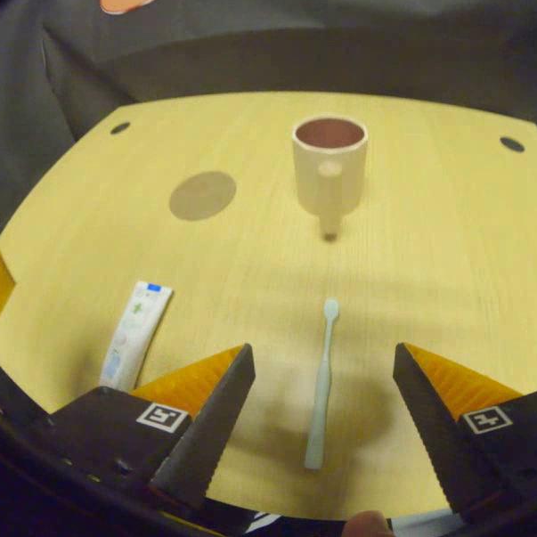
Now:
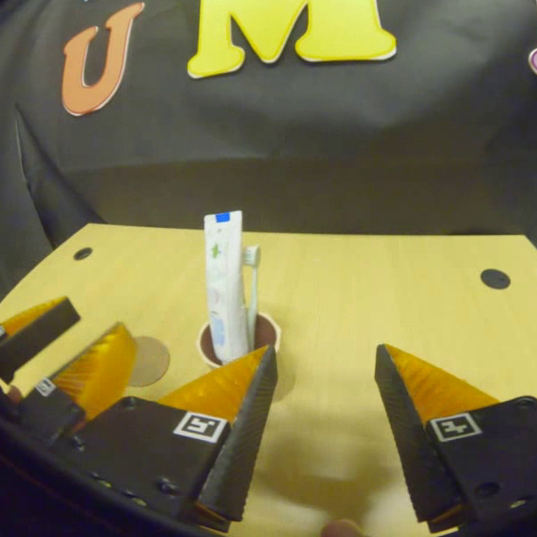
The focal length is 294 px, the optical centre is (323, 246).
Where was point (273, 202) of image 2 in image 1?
[325, 63]
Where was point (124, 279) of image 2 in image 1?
[179, 134]
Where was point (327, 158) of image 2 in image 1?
[376, 34]
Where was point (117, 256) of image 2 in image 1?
[157, 125]
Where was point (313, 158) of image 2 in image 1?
[364, 33]
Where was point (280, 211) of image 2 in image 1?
[330, 71]
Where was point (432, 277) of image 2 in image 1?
[460, 133]
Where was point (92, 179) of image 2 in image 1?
[133, 61]
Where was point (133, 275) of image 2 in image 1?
[188, 130]
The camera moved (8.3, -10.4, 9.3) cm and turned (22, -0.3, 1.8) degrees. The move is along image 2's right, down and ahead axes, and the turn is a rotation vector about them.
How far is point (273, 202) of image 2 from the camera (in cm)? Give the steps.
Match in image 1: (325, 63)
Lens distortion: too large to triangulate
Depth ≈ 51.0 cm
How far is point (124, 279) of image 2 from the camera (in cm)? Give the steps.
Match in image 1: (179, 134)
Lens distortion: too large to triangulate
Depth ≈ 43.8 cm
